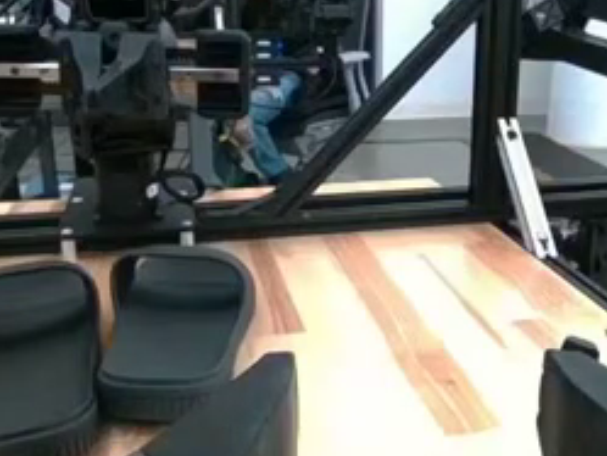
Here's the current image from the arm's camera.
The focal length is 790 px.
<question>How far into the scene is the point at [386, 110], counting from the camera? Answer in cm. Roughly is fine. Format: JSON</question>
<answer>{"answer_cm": 77}</answer>
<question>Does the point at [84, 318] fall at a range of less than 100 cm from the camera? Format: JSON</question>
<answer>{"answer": true}</answer>
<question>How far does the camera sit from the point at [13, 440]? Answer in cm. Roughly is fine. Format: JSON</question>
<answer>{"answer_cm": 41}</answer>
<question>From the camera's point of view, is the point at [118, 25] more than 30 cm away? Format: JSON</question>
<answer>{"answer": true}</answer>
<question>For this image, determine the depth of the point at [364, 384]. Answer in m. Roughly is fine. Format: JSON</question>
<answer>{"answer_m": 0.51}</answer>
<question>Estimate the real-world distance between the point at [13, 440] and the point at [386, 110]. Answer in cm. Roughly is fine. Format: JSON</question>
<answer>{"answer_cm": 48}</answer>
